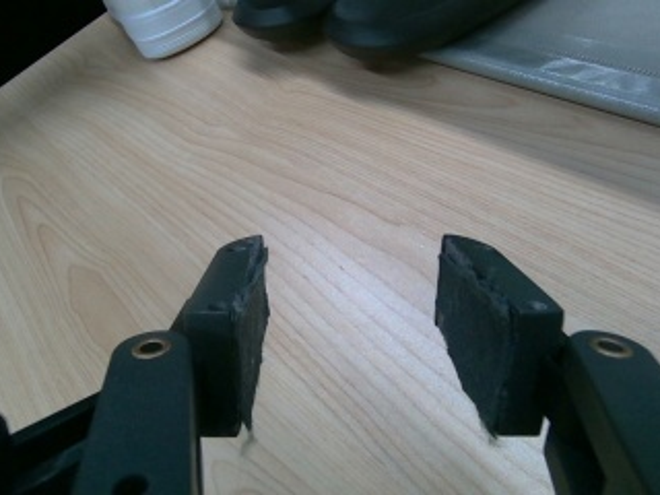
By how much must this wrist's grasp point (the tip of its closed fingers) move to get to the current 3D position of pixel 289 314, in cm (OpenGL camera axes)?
(-2.4, -2.4, -9.0)

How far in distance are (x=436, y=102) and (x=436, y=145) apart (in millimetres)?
35

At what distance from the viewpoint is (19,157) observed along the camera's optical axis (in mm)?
359

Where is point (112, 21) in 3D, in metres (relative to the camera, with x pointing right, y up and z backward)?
(-0.233, 0.242, -0.470)

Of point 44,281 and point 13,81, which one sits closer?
point 44,281

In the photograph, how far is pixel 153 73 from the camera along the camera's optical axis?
0.375 meters

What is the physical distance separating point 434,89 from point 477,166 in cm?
6.7

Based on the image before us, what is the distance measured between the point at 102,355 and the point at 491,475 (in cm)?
18.3

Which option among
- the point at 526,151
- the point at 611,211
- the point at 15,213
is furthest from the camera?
the point at 15,213

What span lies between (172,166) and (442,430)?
229mm

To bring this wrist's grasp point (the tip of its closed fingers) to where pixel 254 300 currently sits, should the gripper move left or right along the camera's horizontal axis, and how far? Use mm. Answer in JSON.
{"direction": "left", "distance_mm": 20}

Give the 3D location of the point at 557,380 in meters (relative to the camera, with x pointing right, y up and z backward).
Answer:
(0.036, -0.021, -0.071)

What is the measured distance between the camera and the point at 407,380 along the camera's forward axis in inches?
6.75

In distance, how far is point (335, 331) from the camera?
192 millimetres

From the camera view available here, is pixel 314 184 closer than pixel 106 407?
No

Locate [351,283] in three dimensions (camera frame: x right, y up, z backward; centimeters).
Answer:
(0.9, -1.6, -20.3)

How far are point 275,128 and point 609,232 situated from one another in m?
0.191

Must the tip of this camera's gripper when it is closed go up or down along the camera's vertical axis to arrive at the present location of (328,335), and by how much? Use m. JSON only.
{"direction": "down", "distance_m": 0.031}

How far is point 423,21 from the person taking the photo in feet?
0.802

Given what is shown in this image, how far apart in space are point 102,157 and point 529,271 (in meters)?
0.294

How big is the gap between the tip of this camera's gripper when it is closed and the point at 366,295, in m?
0.086

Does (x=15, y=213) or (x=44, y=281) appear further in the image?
(x=15, y=213)

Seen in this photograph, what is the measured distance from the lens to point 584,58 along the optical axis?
23.6cm

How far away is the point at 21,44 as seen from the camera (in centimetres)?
50.0

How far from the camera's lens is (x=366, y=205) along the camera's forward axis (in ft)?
0.743

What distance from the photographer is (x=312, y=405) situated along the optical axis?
176 mm

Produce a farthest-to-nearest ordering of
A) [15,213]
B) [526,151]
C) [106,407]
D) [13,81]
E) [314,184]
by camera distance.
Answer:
[13,81] > [15,213] > [314,184] > [526,151] > [106,407]
